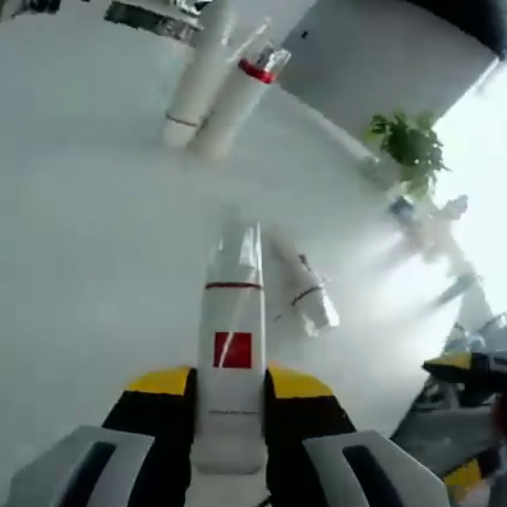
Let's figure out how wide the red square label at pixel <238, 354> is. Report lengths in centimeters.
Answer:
1.5 centimeters.
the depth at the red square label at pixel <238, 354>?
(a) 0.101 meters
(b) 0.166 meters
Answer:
a
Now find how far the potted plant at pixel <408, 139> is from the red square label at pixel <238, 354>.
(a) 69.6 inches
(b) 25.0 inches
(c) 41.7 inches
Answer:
c
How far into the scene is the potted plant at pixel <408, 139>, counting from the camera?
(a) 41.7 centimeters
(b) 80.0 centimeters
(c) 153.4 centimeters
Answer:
b
